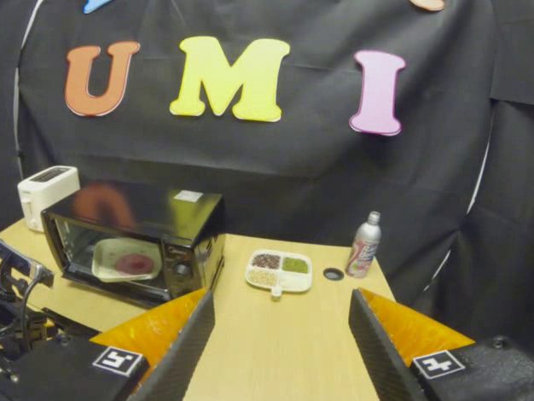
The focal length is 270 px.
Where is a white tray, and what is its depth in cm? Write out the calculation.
Location: (293, 282)
Endpoints: (246, 270), (312, 279)
Size in the image = sqrt((312 - 246)^2 + (279 - 270)^2) = 67 px
True size ≈ 16.6 cm
Depth = focal length * true size / size in the image = 270 * 16.6 / 67 = 66.9 cm
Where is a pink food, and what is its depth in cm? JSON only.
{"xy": [133, 265], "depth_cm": 48.5}
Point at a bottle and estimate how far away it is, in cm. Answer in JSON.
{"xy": [368, 233], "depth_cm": 64.6}
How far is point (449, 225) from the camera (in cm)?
82.8
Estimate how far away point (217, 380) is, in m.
0.331
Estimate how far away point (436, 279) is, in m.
0.887
